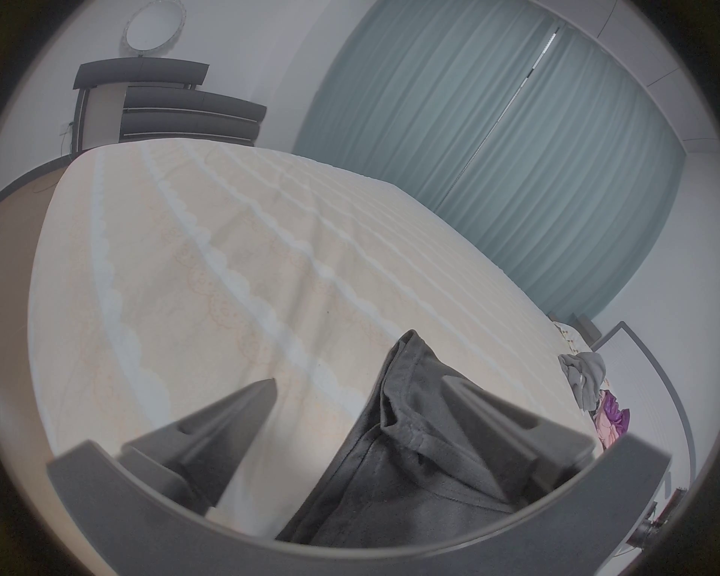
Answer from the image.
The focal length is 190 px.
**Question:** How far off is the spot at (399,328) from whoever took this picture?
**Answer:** About 6.8 inches.

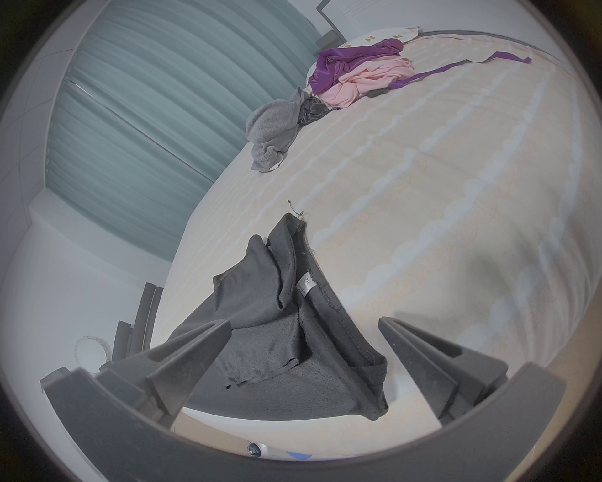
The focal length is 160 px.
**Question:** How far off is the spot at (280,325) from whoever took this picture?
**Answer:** About 5.7 inches.

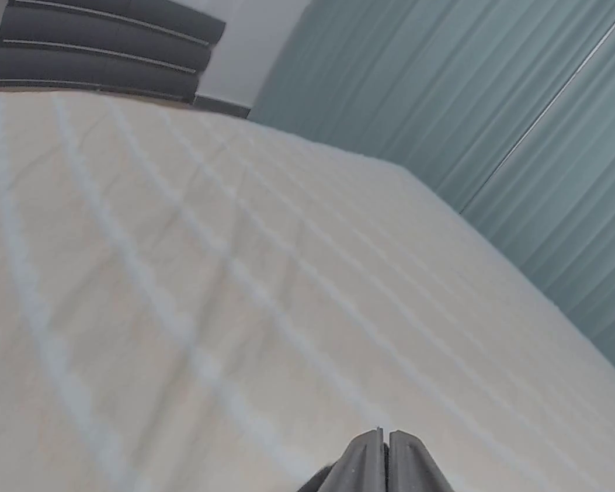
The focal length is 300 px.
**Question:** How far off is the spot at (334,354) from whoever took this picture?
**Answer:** About 9.5 inches.

